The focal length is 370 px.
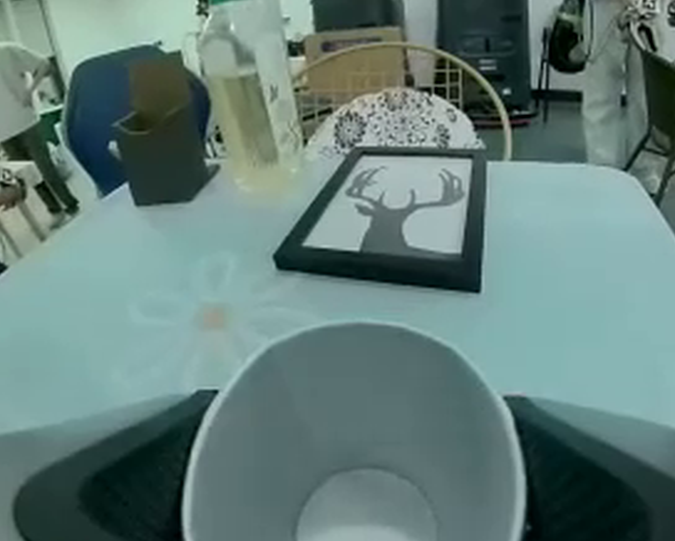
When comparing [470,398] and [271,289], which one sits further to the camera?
[271,289]

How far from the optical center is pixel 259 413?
3.96 inches

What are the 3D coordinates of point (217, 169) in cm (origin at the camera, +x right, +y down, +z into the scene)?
(-15.8, -12.8, 46.6)

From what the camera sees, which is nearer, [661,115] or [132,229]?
[132,229]

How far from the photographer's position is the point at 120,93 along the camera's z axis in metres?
0.884

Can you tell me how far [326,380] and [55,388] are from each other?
22.4 cm

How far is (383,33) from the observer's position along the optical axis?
193.7cm

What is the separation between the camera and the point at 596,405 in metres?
0.160

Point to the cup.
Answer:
(356, 524)

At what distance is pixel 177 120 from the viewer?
0.381m

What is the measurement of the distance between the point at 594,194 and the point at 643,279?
116 millimetres

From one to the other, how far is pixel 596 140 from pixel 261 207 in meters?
1.607

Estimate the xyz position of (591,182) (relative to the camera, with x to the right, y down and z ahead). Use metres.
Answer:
(0.247, -0.081, 0.312)

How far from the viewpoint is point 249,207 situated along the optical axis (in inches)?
14.83

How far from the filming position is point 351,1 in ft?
6.392

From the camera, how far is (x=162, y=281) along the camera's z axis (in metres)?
0.300

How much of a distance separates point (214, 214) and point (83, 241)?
156 millimetres

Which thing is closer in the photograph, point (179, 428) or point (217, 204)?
point (179, 428)
